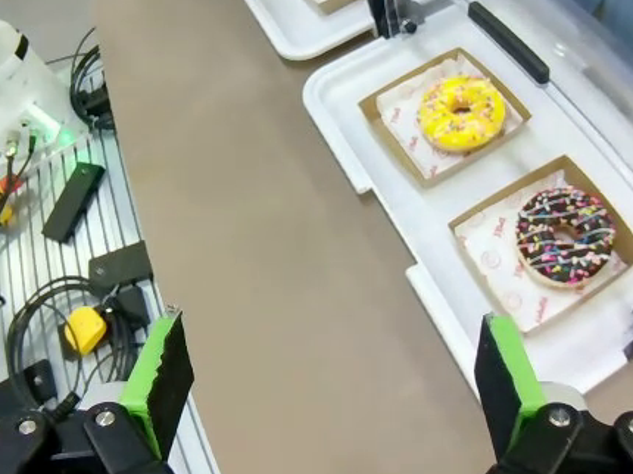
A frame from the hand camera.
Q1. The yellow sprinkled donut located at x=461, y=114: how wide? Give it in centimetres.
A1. About 9.2 centimetres across.

